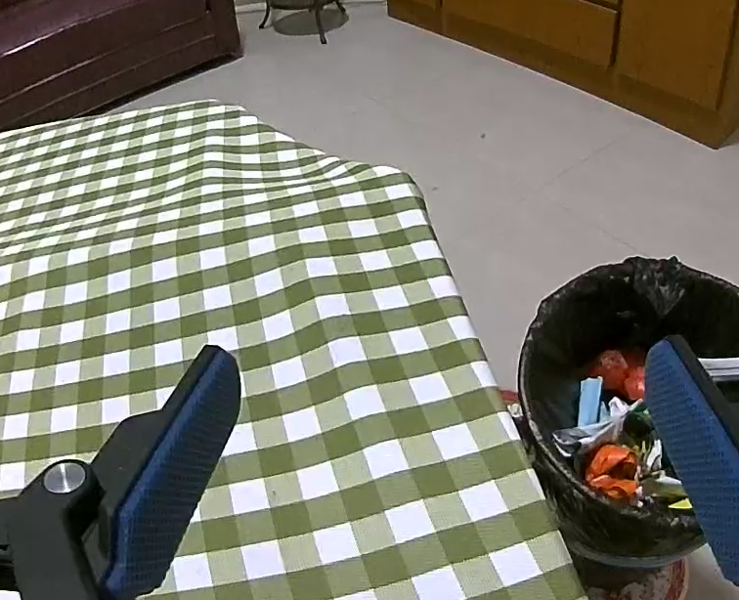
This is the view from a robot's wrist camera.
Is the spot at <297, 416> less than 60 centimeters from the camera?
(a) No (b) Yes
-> (b)
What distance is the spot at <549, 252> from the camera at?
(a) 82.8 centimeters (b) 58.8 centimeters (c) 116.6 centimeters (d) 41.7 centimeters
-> (c)
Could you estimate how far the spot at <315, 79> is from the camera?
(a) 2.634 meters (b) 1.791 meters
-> (b)
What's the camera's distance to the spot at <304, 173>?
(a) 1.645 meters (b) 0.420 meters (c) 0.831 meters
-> (b)
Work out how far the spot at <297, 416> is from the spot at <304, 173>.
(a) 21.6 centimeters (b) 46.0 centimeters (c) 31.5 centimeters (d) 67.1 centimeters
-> (a)
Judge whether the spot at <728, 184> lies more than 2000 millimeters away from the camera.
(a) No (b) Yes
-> (a)
